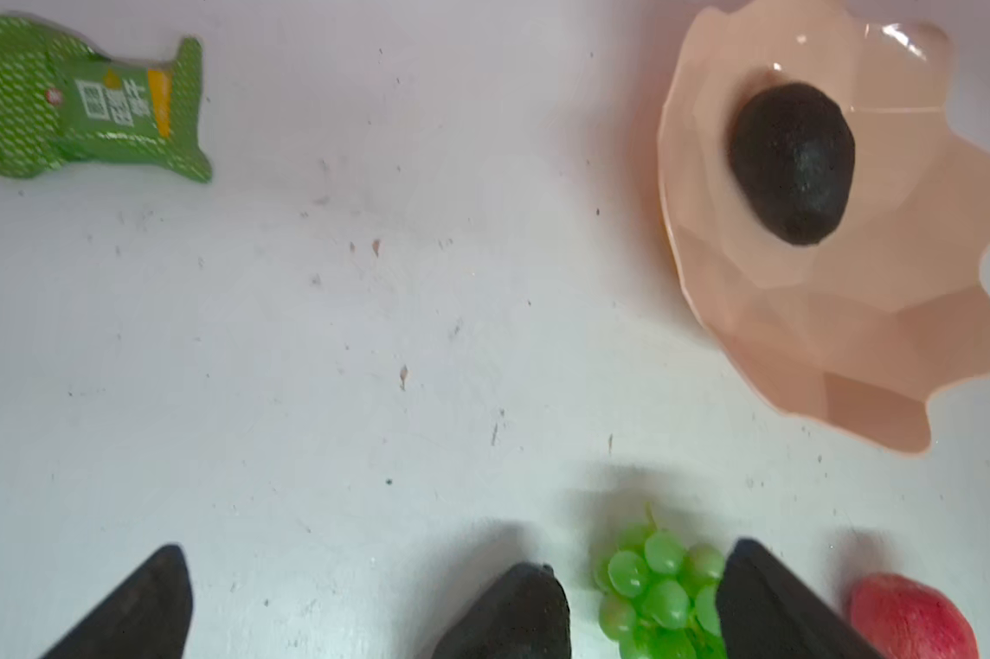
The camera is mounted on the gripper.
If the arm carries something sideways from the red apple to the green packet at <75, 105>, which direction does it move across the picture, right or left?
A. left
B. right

A

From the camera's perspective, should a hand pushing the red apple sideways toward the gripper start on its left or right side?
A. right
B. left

A

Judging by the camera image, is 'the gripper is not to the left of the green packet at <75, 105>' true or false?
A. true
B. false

A

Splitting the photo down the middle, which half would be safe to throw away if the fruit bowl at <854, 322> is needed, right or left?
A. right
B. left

B

